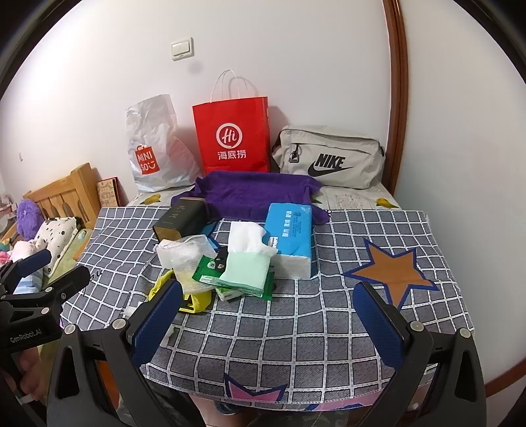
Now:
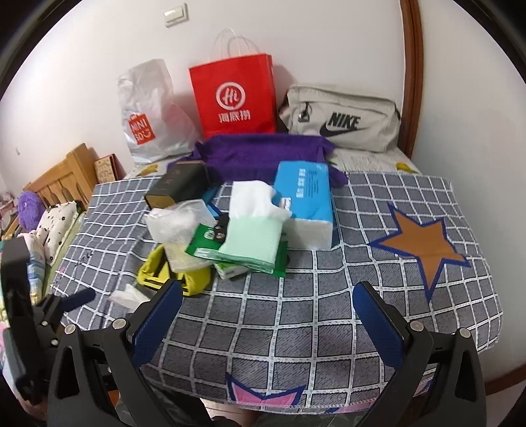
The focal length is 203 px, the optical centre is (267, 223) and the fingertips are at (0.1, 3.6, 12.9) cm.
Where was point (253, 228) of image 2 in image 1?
[246, 261]
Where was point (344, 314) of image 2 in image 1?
[317, 329]
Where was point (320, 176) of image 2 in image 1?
[303, 217]
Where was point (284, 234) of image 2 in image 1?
[272, 266]
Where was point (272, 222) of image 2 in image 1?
[262, 257]
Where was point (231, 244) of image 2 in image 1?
[229, 273]
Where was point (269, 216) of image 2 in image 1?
[259, 252]
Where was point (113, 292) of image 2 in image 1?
[125, 308]
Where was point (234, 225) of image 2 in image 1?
[232, 258]
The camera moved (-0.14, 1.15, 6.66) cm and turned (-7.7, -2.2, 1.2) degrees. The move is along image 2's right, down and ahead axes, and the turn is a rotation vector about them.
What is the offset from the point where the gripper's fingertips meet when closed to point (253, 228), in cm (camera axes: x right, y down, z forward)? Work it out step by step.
Same point in image 1: (246, 261)
Lens distortion: small
With the camera's turn undone = (246, 261) rotated by (7.7, 2.2, -1.2) degrees = (255, 234)
Disparity in y = 234 - 228 = 6 px, too small to triangulate
Estimated depth ≈ 24.2 cm
Right of the camera = (x - centre x) * depth / focal length = (253 - 267) * 24.2 / 203 = -1.7 cm
Down from the camera = (y - centre y) * depth / focal length = (228 - 223) * 24.2 / 203 = 0.6 cm
Offset = (right, down, depth) - fingertips = (-1.7, 0.6, 24.2) - (0.1, 3.6, 12.9) = (-1.8, -3.0, 11.3) cm
Between the fingers? no
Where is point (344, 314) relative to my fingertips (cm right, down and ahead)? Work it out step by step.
Same point in image 1: (317, 329)
Lens distortion: too large to triangulate
Estimated depth ≈ 18.8 cm
Right of the camera ≈ 8.2 cm
Down from the camera ≈ 9.6 cm
Offset = (right, down, depth) - fingertips = (8.2, 9.6, 18.8) - (0.1, 3.6, 12.9) = (8.1, 6.0, 5.9) cm
Between the fingers? no
